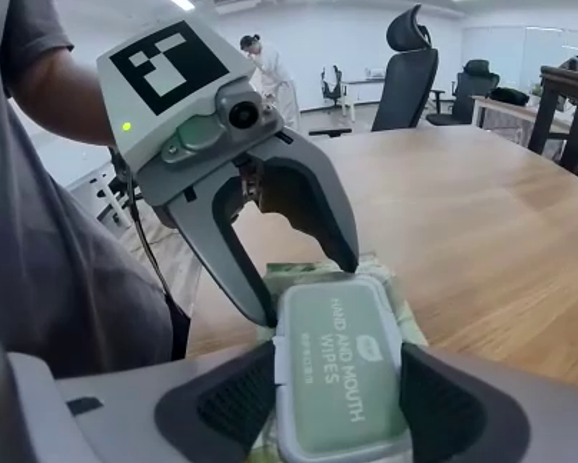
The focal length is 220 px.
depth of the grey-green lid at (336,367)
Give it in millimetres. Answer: 93 mm.
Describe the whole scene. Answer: In a bright room with white walls, a pack of hand and mouth wipes with a green lid is held between gripper jaws beside a wooden table. Another gripper with a black and white marker reaches toward the pack, next to a person in dark clothing. Office chairs and another person in light clothing are in the background.
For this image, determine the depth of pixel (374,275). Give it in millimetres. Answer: 139 mm.
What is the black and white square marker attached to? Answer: The top of a handheld gripper
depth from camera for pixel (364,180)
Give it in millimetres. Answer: 361 mm.
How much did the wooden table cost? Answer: The photo can't show its price.
